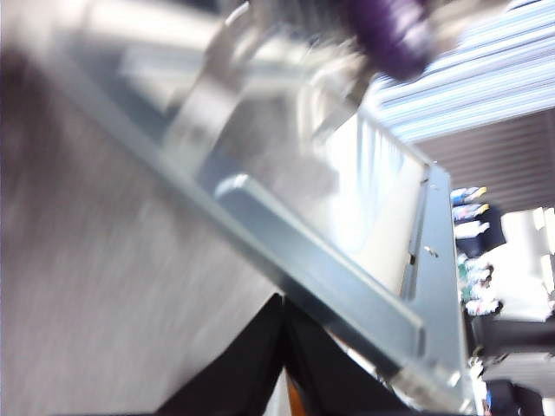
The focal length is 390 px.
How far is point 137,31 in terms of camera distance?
175mm

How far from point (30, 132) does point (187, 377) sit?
0.15 m

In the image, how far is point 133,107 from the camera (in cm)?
11.9

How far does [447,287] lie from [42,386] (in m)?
0.16

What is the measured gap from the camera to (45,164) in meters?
0.17

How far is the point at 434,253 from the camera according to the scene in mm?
181

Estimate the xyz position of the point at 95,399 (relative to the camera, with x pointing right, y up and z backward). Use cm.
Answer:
(-8.2, -8.4, -17.2)

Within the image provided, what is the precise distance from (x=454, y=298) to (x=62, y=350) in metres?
0.16

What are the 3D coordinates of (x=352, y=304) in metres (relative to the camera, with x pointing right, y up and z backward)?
(0.018, -0.026, -0.106)

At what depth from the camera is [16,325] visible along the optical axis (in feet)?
0.49

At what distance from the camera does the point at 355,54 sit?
19.0 centimetres

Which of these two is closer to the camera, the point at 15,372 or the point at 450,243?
the point at 15,372

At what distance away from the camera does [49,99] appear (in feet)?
0.59

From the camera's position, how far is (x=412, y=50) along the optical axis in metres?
0.18

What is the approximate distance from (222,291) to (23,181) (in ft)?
0.47

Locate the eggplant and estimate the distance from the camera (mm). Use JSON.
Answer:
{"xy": [395, 35], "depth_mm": 176}

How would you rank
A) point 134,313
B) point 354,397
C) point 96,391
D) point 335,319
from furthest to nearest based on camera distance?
1. point 134,313
2. point 96,391
3. point 335,319
4. point 354,397
